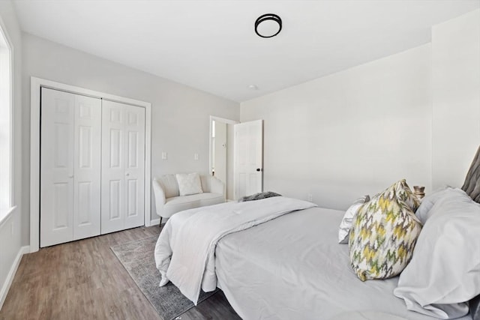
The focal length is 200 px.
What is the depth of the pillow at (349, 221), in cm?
127.6
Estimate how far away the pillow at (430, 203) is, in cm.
121.4
